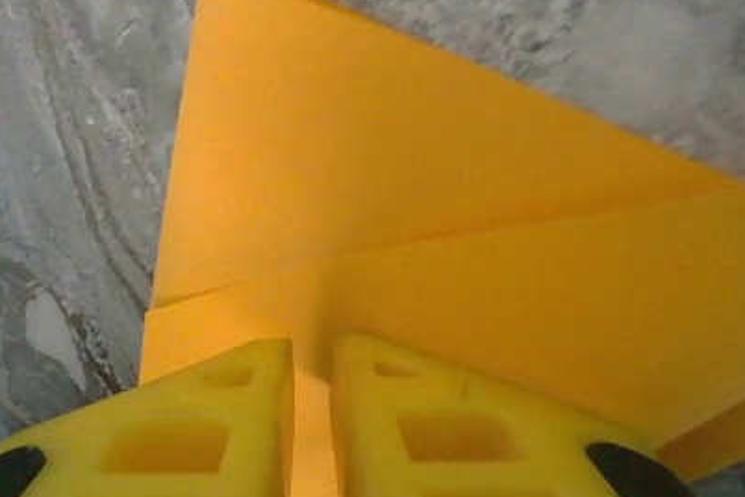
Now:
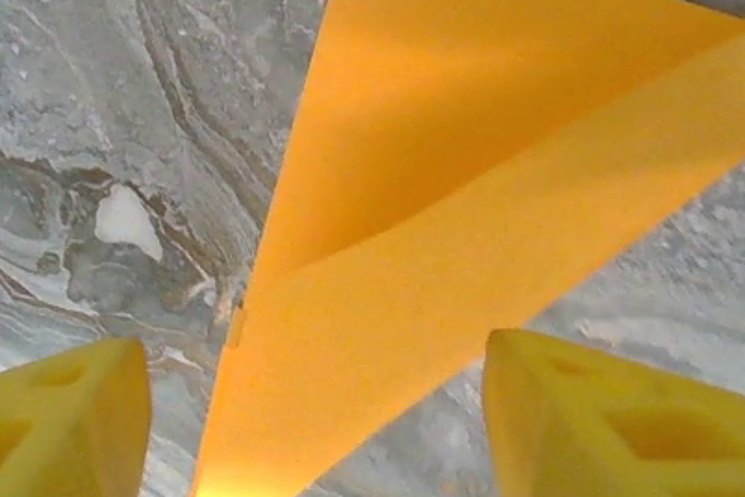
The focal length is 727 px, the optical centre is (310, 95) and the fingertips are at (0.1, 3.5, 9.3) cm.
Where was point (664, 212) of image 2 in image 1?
out of view
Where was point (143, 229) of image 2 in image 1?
[67, 349]
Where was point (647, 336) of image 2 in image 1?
out of view
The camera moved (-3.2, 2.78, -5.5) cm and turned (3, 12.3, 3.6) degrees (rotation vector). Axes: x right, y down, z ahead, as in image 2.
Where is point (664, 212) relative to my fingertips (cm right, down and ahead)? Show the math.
Match in image 1: out of view, so can't triangulate
Depth by eye ≈ 12.1 cm
Right of the camera = (x - centre x) × depth / focal length = (664 - 310) × 12.1 / 727 = 5.9 cm
Down from the camera = (y - centre y) × depth / focal length = (212 - 95) × 12.1 / 727 = 1.9 cm
Offset = (right, down, depth) - fingertips = (5.9, 1.9, 12.1) - (0.1, 3.5, 9.3) = (5.8, -1.6, 2.8) cm
Between the fingers? no
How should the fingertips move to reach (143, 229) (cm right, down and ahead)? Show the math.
Match in image 1: (67, 349)
Lens distortion: small
Without the rotation = (67, 349) rotated by (-3, -12.3, -3.6) degrees = (-110, 443)
Disparity in x = -110 - 143 = -253 px
Pixels from centre = -110 - 310 = -420 px
Depth = (focal length × move right - pixels from centre × move ahead) / disparity = (727 × (-3.2) - (-420) × (-5.5)) / (-253) = (-2326.4 - 2310) / (-253) = -4636.4 / (-253) = 18.3 cm
Right of the camera = (x - centre x) × depth / focal length = (143 - 310) × 18.3 / 727 = -4.2 cm
Down from the camera = (y - centre y) × depth / focal length = (229 - 95) × 18.3 / 727 = 3.4 cm
Offset = (right, down, depth) - fingertips = (-4.2, 3.4, 18.3) - (0.1, 3.5, 9.3) = (-4.3, -0.1, 9.0) cm
Between the fingers? no
